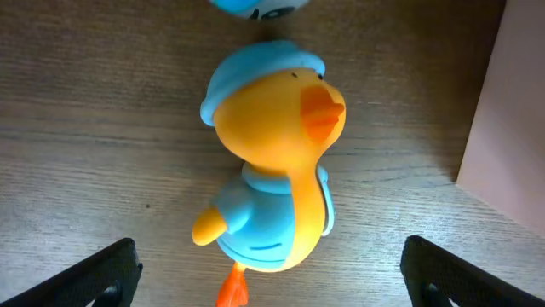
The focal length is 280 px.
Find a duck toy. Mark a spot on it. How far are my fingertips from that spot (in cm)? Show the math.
Where the fingertips would meet: at (270, 252), depth ≈ 9.5 cm
Duck toy: at (273, 109), depth ≈ 9.5 cm
Forward = object depth - fingertip depth = 9.5 - 9.5 = 0.0 cm
Right of the fingertips ≈ 0.1 cm
Down from the fingertips ≈ -4.9 cm
Distance = √(forward² + right² + down²) = √(0.0² + 0.1² + (-4.9)²) = 4.9 cm
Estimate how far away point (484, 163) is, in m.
0.148
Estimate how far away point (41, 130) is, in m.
0.142
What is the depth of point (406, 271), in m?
0.093
